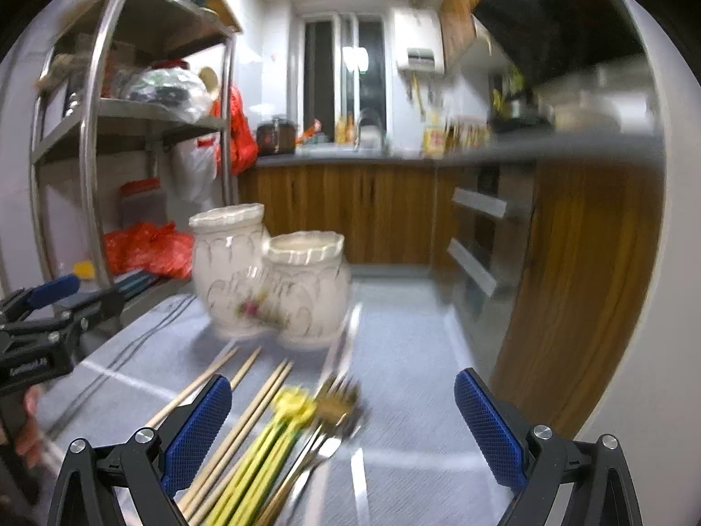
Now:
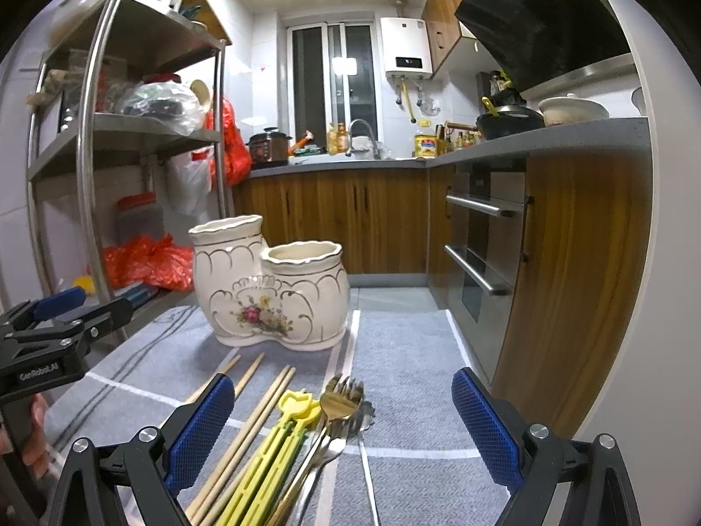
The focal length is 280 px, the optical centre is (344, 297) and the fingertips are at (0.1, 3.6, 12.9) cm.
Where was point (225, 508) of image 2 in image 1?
[215, 506]
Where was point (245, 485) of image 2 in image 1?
[236, 483]
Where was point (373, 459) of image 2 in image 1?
[366, 461]
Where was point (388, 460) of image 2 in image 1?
[381, 464]
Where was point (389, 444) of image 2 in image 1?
[383, 447]
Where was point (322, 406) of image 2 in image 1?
[316, 407]
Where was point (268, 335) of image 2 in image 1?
[266, 327]
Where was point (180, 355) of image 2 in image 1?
[176, 346]
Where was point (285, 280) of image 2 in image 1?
[286, 271]
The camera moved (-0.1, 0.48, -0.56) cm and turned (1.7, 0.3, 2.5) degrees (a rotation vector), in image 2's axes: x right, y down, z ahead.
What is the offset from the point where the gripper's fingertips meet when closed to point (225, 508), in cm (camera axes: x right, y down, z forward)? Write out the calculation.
Match in image 1: (215, 506)
Lens distortion: too large to triangulate
Depth by eye ~ 11.7 cm
Right of the camera ~ -6.9 cm
Down from the camera ~ 12.3 cm
From the fingertips = (right, down, depth) - fingertips = (-6.9, 12.3, 11.7) - (0.1, 3.6, 12.9) = (-7.0, 8.7, -1.2) cm
Would the fingertips close on that exact spot? no
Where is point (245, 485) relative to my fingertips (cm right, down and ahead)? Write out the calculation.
Match in image 1: (236, 483)
Lens distortion: too large to triangulate
Depth by eye ~ 13.3 cm
Right of the camera ~ -6.0 cm
Down from the camera ~ 11.3 cm
From the fingertips = (right, down, depth) - fingertips = (-6.0, 11.3, 13.3) - (0.1, 3.6, 12.9) = (-6.1, 7.7, 0.4) cm
Would the fingertips close on that exact spot? no
